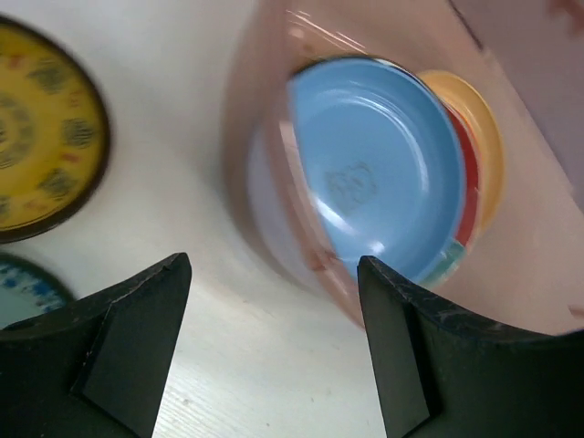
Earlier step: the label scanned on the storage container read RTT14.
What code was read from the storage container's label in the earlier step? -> The code read from the label was RTT14.
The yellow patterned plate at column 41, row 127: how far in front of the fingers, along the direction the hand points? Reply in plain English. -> Projected onto the approach axis, the distance from the fingertips to the yellow patterned plate at column 41, row 127 comes to 12.7 cm.
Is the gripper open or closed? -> It is open.
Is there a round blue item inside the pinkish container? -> Yes, a round blue item is inside the container.
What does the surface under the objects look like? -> It is a plain, pale whitish surface.
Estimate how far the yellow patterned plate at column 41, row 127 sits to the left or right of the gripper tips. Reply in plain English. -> I need to move sideways to line up with the yellow patterned plate at column 41, row 127, and the move is 16.7 cm left.
